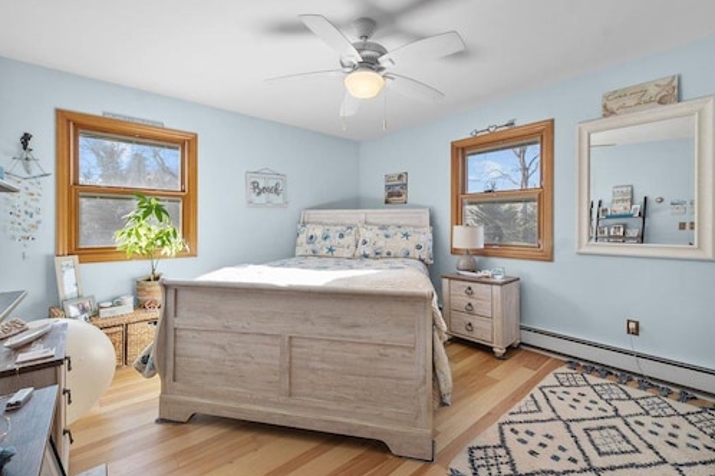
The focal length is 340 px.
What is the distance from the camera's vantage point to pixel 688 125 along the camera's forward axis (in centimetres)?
231

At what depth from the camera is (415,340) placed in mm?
1757

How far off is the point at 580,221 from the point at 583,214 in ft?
0.21

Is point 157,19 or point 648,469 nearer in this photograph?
point 648,469

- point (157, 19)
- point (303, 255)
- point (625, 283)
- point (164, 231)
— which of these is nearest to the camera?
point (157, 19)

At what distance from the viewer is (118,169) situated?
320 centimetres

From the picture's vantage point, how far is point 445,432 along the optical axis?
6.57 feet

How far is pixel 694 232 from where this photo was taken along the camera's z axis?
2.31m

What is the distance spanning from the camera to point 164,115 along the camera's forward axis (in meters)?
3.30

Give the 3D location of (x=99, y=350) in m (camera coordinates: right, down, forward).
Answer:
(-1.43, 0.62, 1.96)

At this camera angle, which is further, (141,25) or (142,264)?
(142,264)

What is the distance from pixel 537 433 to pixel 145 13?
3.30 m

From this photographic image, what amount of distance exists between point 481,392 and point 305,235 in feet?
8.41

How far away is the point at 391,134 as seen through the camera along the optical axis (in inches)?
176

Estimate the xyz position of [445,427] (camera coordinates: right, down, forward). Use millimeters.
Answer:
(523, 1113, 2042)

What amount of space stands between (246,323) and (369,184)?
10.5 ft

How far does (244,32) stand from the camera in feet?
7.07

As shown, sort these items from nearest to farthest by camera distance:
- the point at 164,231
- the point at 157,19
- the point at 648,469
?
the point at 648,469 < the point at 157,19 < the point at 164,231

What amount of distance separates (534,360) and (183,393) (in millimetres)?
2723

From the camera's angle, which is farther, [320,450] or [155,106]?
[155,106]

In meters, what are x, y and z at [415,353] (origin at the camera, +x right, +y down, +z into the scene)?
(0.30, 0.58, 1.76)

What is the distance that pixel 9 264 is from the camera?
2.65 metres

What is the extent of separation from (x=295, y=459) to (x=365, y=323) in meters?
0.77
